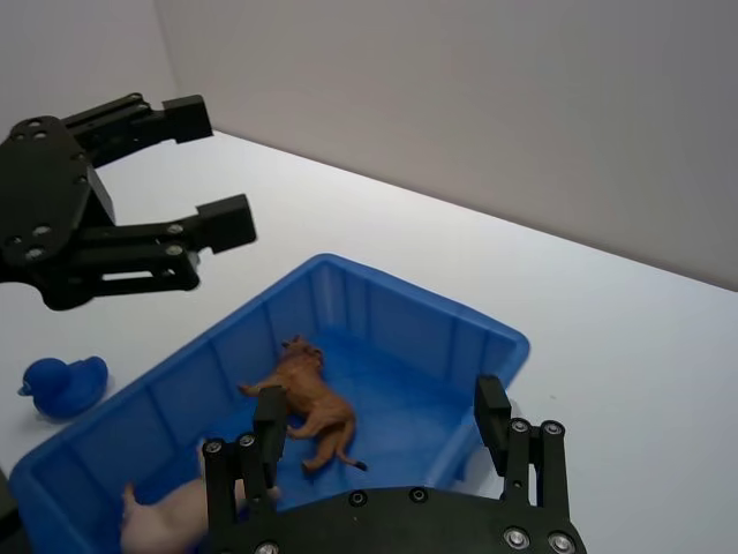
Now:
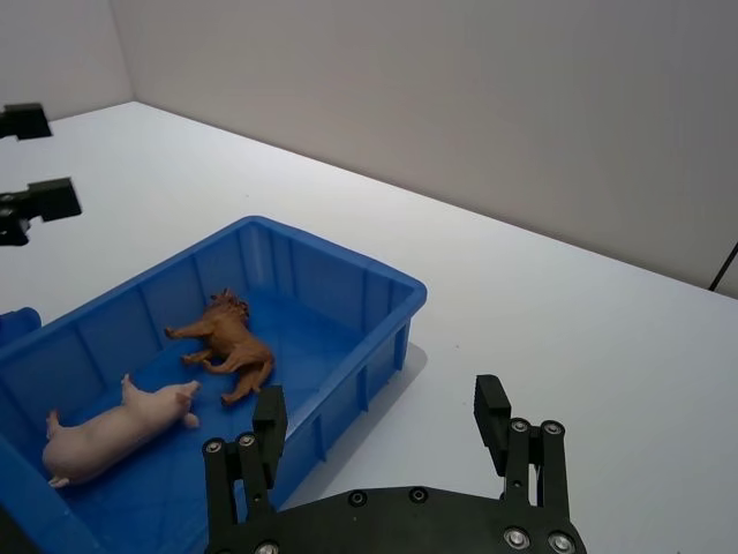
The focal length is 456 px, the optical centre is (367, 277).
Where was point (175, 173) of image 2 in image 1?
hidden
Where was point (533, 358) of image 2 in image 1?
[646, 412]
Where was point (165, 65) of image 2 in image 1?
[215, 86]
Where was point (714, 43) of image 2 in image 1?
out of view
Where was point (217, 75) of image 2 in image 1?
[268, 95]
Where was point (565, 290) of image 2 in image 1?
[670, 326]
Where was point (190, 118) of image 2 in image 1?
[241, 138]
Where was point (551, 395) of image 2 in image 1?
[676, 460]
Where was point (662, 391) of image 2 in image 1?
out of view
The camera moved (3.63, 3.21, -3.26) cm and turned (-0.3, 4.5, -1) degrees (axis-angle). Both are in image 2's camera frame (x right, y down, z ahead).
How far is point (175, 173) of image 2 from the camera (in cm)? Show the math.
Match in image 1: hidden, so can't triangulate
Depth by eye ≈ 61.1 cm
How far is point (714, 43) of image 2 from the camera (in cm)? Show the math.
Match in image 1: out of view, so can't triangulate
Depth by eye ≈ 36.2 cm
